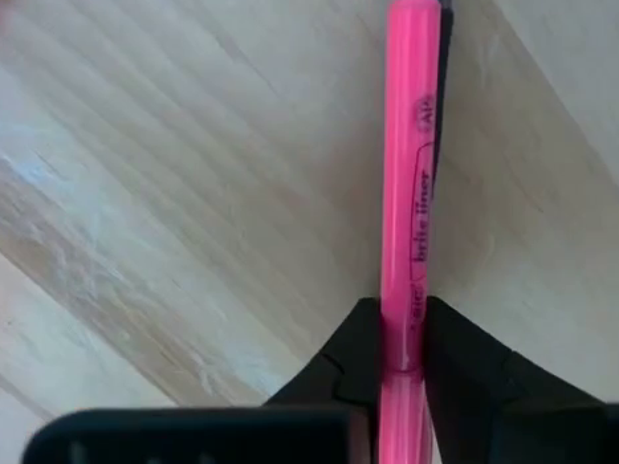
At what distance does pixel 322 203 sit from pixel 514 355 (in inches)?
2.25

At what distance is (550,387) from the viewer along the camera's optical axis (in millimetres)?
59

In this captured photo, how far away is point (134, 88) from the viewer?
0.105 m

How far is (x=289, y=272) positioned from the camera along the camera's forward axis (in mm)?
118

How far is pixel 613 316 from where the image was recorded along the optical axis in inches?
4.13

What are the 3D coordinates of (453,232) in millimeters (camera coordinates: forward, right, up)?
(104, 36, 0)

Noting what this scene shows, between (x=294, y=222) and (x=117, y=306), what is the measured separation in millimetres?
63

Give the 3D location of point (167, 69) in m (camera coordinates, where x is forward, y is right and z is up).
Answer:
(0.102, -0.032, 0.037)

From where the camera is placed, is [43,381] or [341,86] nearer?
[341,86]

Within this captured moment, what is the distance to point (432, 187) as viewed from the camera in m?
0.094

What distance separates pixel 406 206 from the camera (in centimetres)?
8.6

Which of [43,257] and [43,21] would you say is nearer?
[43,21]

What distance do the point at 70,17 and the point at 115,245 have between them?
57mm

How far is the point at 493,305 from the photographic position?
0.362 feet

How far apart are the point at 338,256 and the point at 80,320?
8.4cm

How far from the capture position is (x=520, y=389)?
2.31 inches

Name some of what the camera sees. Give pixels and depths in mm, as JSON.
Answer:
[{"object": "pink highlighter", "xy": [408, 153], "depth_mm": 83}]

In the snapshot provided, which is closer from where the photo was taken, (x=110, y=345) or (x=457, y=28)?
(x=457, y=28)
